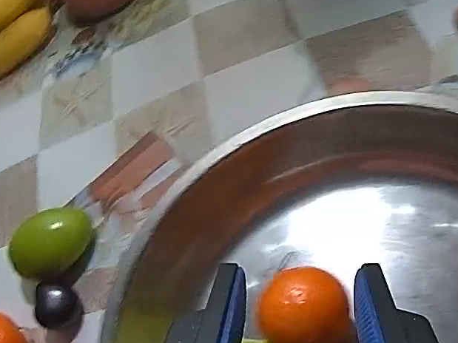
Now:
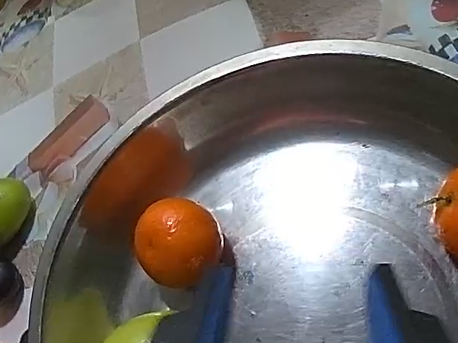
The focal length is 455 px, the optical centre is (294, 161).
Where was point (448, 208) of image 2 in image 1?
out of view
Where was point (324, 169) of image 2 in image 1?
[384, 210]
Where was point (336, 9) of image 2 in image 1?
[391, 57]
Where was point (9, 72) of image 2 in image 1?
[66, 102]
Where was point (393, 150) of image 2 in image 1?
[447, 194]
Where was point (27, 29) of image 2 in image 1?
[82, 60]
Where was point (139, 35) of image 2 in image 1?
[201, 73]
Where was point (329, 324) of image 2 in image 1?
out of view
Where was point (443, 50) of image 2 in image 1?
out of view
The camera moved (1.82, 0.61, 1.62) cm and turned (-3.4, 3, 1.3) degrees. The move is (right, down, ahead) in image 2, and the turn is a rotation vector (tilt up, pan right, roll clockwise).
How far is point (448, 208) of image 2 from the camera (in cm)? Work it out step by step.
Match in image 1: out of view, so can't triangulate
Estimated depth ~ 15.7 cm
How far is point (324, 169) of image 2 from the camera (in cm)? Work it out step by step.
Match in image 1: (384, 210)
Lens distortion: small
With the camera's turn undone = (384, 210) rotated by (3.4, -3, -1.3) degrees = (360, 181)
Disparity in x = 360 - 324 = 36 px
Pixels from centre = 360 - 294 = 66 px
Depth = (focal length * move right - pixels from centre * move ahead) / disparity = (455 * 1.82 - 66 * 1.62) / 36 = (828.1 - 106.92) / 36 = 721.18 / 36 = 20.0 cm
